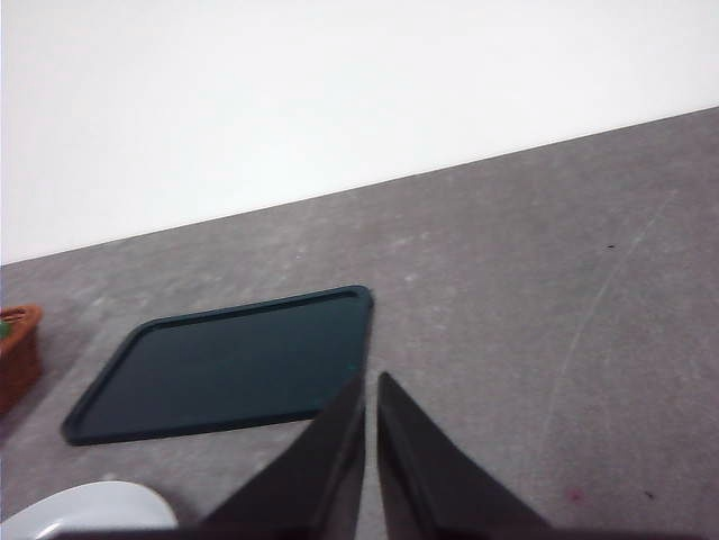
(1) Suppose the picture is shown in a mirror. Does the white plate located at (98, 505) then appear on the left?
Solution: No
(2) To set a sponge in the same half of the image as the part of the white plate located at (98, 505), should the robot put it in the left or right half?
Solution: Left
